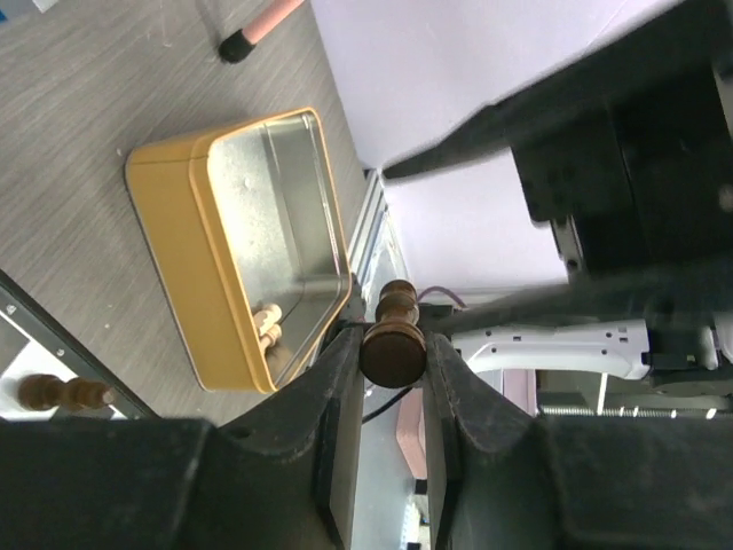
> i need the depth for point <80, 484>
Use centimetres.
Close to 3.2 cm.
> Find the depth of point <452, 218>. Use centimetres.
Roughly 82.5 cm.
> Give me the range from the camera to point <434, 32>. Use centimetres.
Close to 60.5 cm.
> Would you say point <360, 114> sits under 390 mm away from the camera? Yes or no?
no
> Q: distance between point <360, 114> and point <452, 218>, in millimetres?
About 237 mm.
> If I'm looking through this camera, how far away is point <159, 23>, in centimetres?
34.2 cm or so.
